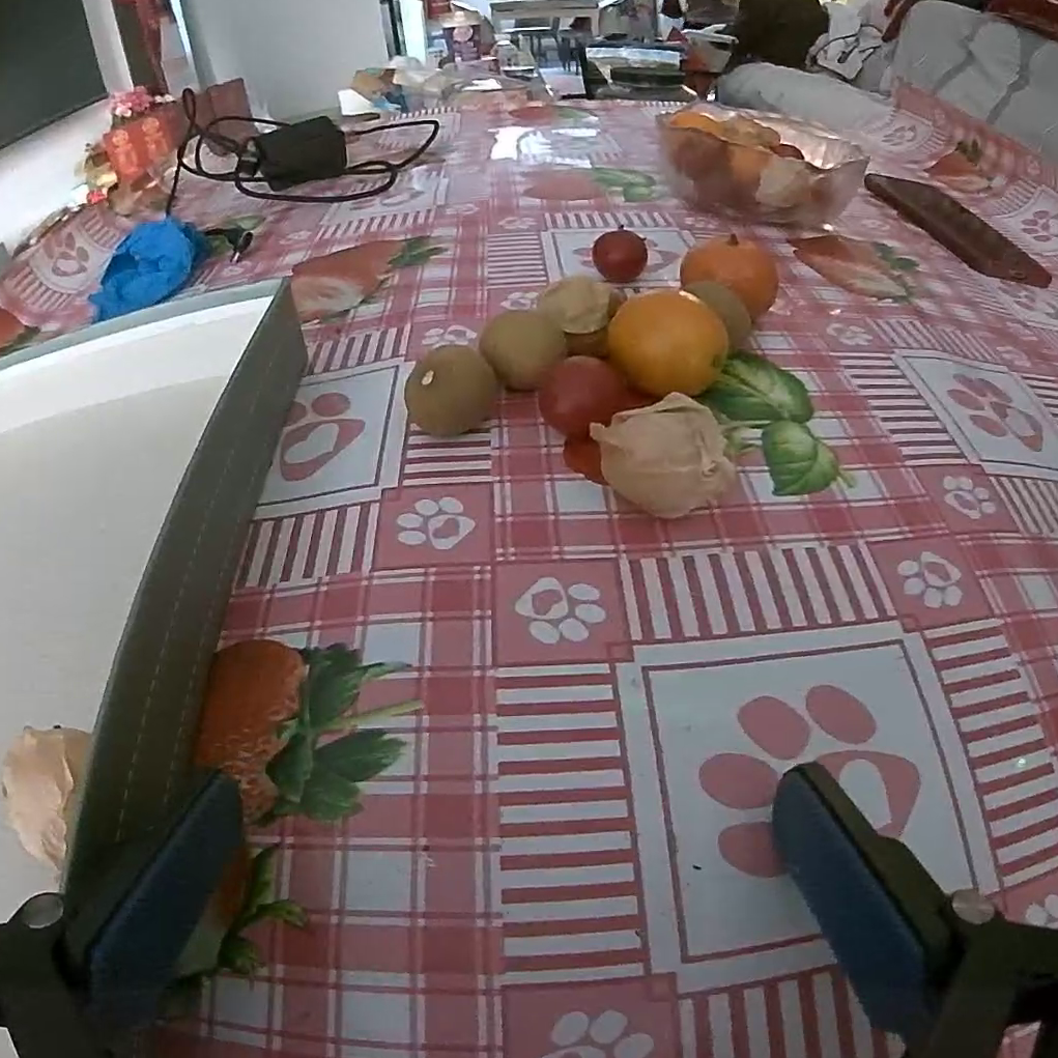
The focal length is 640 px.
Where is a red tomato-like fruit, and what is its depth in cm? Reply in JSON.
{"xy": [585, 392], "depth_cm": 16.7}
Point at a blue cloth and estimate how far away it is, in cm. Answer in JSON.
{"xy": [145, 255], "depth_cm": 30.4}
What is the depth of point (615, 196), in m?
0.315
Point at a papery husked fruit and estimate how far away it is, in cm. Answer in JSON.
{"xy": [666, 454], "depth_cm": 14.2}
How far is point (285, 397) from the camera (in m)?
0.195
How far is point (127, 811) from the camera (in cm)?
9.6
